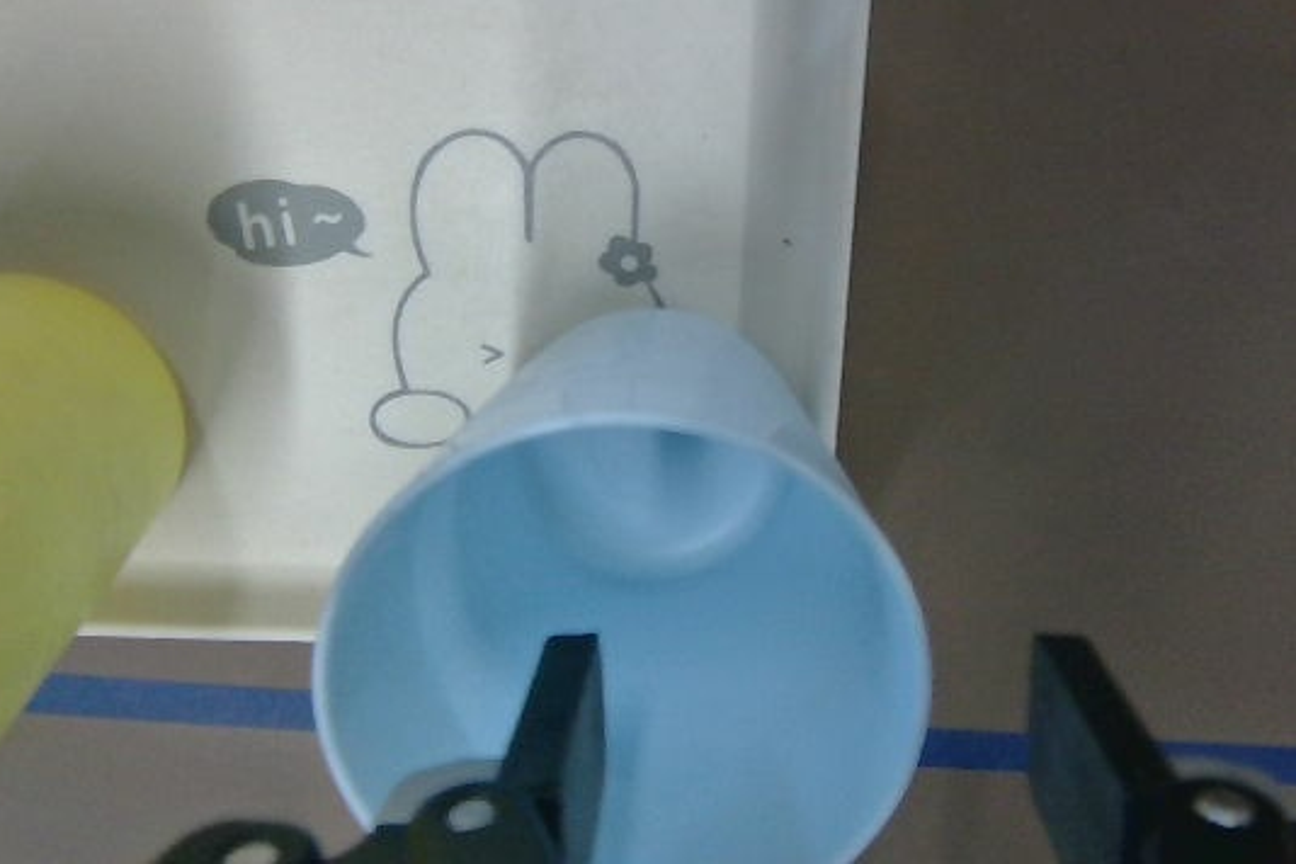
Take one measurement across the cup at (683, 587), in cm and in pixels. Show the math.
Real size ≈ 7.0 cm
Edge pixels: (336, 587), (911, 587)
Apparent size = 911 - 336 = 575 px
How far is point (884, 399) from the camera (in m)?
0.226
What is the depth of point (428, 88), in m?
0.203
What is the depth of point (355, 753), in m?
0.145
